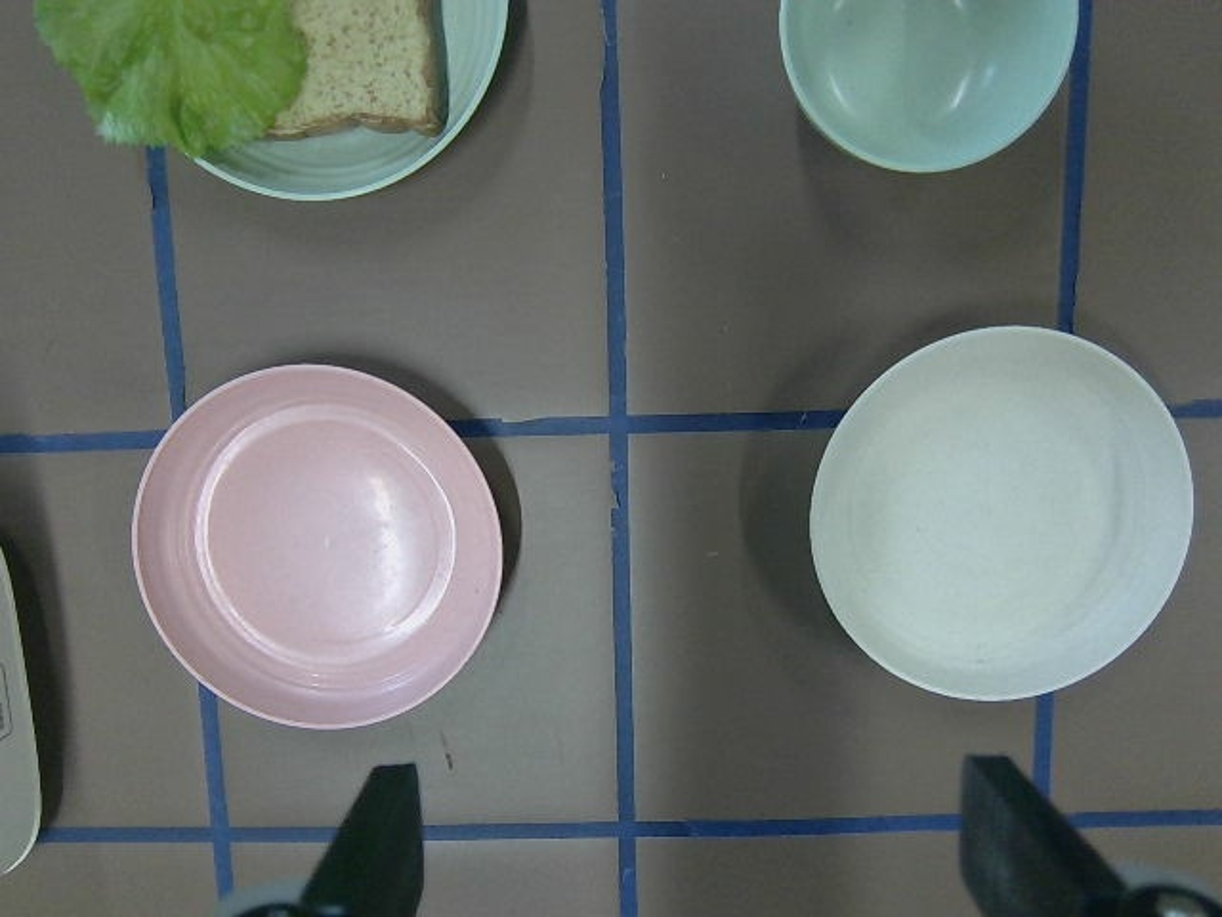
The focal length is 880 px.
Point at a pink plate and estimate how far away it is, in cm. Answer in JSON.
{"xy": [319, 545], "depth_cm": 49.7}
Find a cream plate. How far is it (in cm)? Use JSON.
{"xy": [1003, 509], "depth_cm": 48.4}
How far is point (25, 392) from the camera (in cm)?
48.9
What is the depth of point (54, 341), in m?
0.484
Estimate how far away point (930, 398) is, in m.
0.471
